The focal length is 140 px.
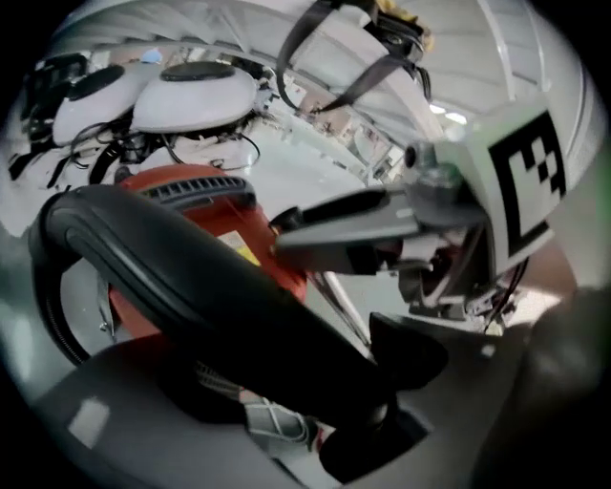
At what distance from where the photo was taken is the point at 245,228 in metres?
0.16

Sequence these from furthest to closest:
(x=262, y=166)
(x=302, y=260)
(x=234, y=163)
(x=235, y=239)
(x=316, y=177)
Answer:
(x=316, y=177), (x=262, y=166), (x=234, y=163), (x=235, y=239), (x=302, y=260)

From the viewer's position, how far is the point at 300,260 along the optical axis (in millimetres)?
105

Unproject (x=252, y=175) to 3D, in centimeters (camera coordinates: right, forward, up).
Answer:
(-15.1, 35.2, 18.6)

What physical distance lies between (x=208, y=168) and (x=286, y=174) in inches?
12.36

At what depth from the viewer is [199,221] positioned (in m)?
0.13

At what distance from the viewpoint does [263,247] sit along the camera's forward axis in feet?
0.52

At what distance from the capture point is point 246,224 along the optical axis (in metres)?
0.16

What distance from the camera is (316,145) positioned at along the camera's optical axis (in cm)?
83.6

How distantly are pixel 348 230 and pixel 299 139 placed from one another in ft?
3.20

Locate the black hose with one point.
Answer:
[192,287]

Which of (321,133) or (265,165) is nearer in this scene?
(265,165)

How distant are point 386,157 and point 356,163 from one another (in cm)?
22.2

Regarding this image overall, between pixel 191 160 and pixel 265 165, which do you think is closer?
pixel 191 160

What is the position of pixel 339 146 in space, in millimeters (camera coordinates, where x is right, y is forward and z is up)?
(250, 1024, 791)

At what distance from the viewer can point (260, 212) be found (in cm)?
18.4

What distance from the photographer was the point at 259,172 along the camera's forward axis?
0.38m

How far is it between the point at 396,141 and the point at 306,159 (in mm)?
604
